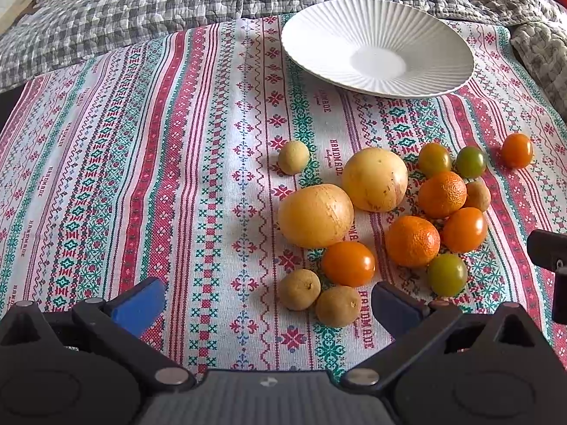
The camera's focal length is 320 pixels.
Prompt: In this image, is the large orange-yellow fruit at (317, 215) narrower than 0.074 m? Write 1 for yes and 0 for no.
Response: 1

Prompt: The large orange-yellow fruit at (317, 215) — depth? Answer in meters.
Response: 0.196

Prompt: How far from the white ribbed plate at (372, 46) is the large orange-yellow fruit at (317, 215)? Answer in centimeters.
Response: 26.5

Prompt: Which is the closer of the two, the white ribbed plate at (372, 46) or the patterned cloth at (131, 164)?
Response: patterned cloth

